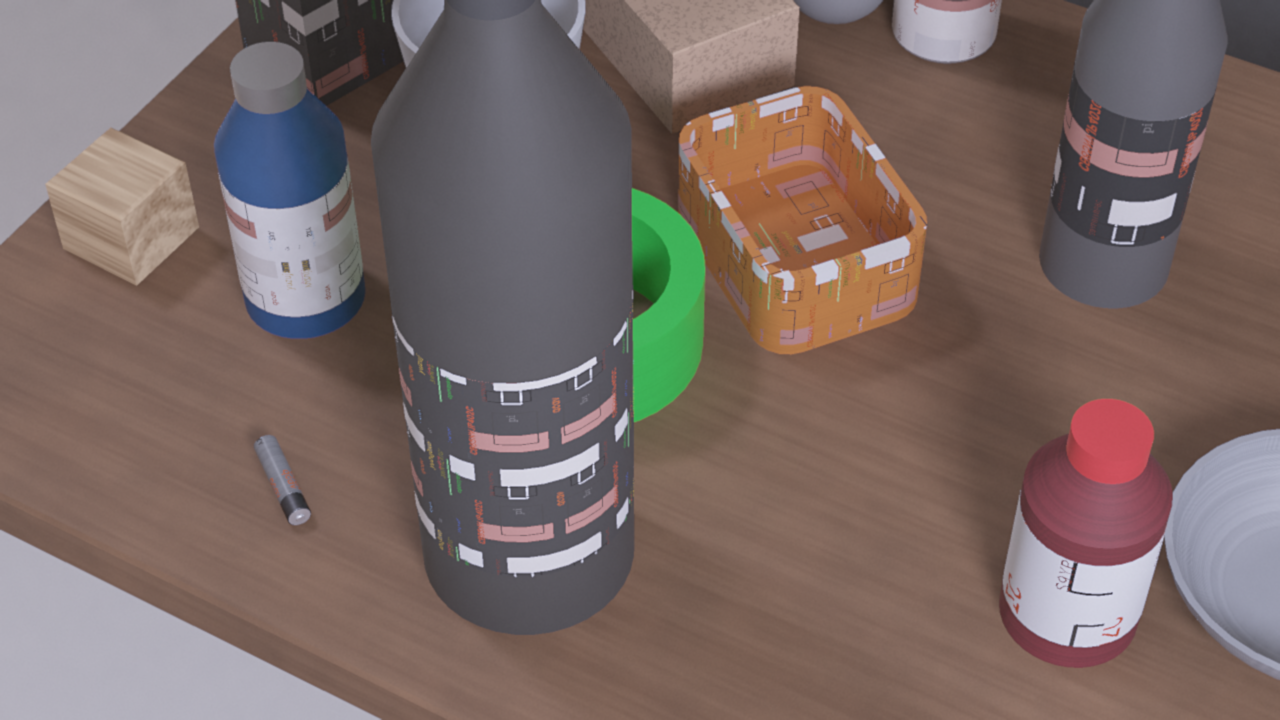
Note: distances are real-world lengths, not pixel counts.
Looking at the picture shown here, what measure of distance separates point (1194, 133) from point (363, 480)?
0.382 metres

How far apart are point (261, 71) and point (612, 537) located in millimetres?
241

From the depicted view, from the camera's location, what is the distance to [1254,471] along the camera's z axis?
0.930 meters

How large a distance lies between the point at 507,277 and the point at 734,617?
22.5cm

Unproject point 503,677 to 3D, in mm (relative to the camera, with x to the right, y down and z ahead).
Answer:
(-54, 126, 887)

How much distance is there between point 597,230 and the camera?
747mm

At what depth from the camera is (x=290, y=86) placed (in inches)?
36.06

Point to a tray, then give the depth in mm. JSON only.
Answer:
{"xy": [800, 219], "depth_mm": 1051}

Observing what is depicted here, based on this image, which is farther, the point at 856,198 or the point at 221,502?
the point at 856,198

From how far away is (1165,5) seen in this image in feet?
2.949

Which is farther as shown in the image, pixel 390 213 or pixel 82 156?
pixel 82 156

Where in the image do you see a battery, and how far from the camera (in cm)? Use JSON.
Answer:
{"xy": [282, 480], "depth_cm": 93.9}

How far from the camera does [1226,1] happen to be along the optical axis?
50.89 inches

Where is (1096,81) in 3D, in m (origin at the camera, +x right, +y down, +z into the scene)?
(0.190, -0.116, 0.932)

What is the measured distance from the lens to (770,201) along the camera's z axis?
41.71 inches

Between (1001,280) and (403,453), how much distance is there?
0.942ft

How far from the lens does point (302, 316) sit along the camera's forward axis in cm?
99.6

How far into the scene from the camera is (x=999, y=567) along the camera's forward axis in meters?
0.922

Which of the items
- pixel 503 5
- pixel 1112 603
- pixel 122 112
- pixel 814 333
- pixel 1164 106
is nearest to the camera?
pixel 503 5
